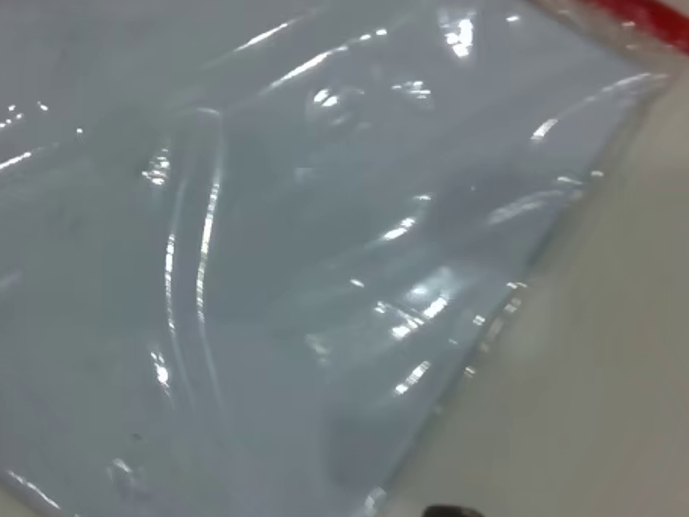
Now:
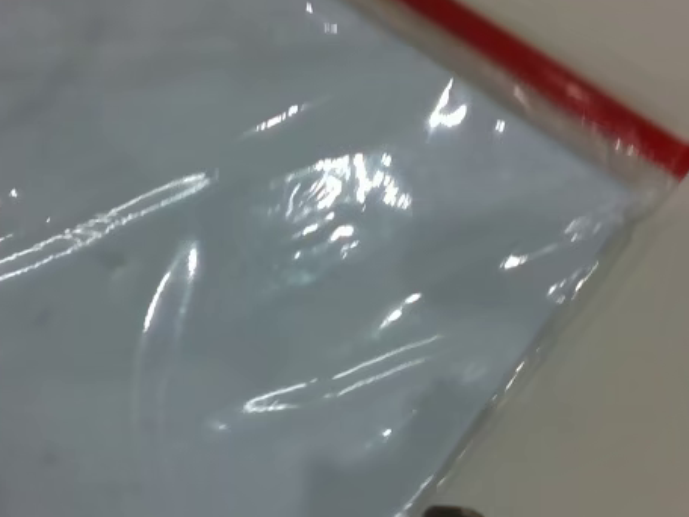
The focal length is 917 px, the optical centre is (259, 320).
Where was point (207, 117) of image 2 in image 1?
[221, 17]
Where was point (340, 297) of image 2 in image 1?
[357, 191]
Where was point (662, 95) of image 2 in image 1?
out of view
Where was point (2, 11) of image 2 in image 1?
out of view
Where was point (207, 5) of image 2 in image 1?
out of view
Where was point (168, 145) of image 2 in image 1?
[183, 48]
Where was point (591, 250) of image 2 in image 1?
[604, 133]
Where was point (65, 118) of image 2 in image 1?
[82, 25]
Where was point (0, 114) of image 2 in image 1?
[18, 24]
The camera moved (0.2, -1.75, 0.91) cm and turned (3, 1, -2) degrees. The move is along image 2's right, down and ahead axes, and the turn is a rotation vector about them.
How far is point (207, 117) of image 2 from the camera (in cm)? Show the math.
Match in image 1: (221, 17)
Lens distortion: small
With the camera's turn undone = (221, 17) rotated by (-3, -1, 2) degrees = (215, 68)
Parallax in y = 68 - 117 = -49 px
Pixels from centre = 68 - 320 = -252 px
Depth = (focal length * move down - pixels from centre * move ahead) / parallax = (917 * (-1.75) - (-252) * 0.91) / (-49) = (-1604.75 - (-229.32)) / (-49) = -1375.43 / (-49) = 28.1 cm
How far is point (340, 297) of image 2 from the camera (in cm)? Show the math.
Match in image 1: (357, 191)
Lens distortion: small
With the camera's turn undone = (357, 191) rotated by (-3, -1, 2) degrees = (344, 243)
Parallax in y = 243 - 297 = -54 px
Pixels from centre = 243 - 320 = -77 px
Depth = (focal length * move down - pixels from centre * move ahead) / parallax = (917 * (-1.75) - (-77) * 0.91) / (-54) = (-1604.75 - (-70.07)) / (-54) = -1534.68 / (-54) = 28.4 cm
